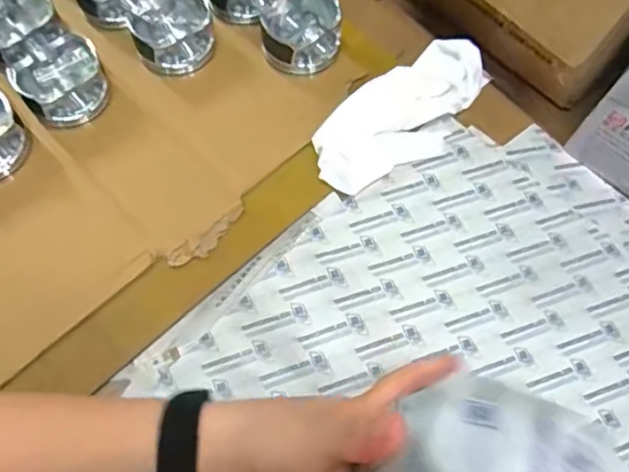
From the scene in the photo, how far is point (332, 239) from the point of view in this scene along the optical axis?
1.738 feet

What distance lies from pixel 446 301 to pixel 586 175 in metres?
0.200

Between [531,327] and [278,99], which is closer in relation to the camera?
[531,327]

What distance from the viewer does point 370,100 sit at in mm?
571

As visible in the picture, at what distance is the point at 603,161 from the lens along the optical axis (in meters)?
0.547

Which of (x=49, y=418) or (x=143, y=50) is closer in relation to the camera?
(x=49, y=418)

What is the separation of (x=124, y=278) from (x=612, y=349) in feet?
1.427

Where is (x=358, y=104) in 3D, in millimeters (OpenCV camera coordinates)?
(43, -128, 568)

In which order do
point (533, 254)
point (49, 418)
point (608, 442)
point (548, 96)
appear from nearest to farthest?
point (49, 418)
point (608, 442)
point (533, 254)
point (548, 96)

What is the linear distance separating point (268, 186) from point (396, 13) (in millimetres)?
268

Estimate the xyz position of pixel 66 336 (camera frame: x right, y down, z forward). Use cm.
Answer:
(-21.5, 8.8, 48.9)

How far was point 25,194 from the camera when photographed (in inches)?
21.53

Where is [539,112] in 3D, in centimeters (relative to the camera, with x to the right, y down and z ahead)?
(23.9, -13.1, 61.9)

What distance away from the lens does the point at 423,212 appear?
1.789 feet

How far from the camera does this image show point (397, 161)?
22.20 inches

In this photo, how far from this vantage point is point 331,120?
0.561 metres

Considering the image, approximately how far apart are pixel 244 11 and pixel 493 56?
27.0cm

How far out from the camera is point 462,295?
51.5 centimetres

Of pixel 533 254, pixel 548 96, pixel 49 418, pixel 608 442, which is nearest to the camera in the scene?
pixel 49 418

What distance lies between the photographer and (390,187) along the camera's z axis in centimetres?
55.5

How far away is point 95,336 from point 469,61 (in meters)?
0.439

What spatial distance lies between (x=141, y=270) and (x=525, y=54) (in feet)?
1.433

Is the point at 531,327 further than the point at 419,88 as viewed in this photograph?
No
